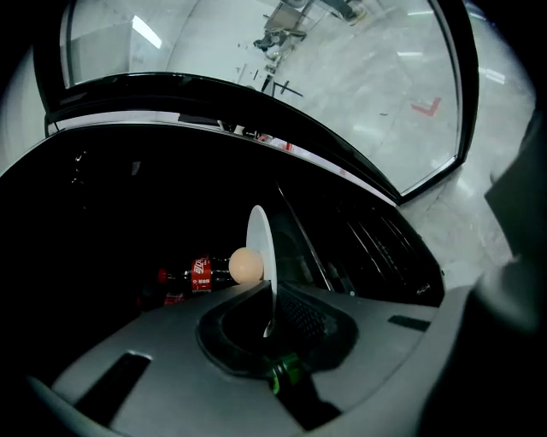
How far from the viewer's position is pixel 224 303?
67 mm

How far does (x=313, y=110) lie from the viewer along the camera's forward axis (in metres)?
1.175

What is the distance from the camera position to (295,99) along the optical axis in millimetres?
1494
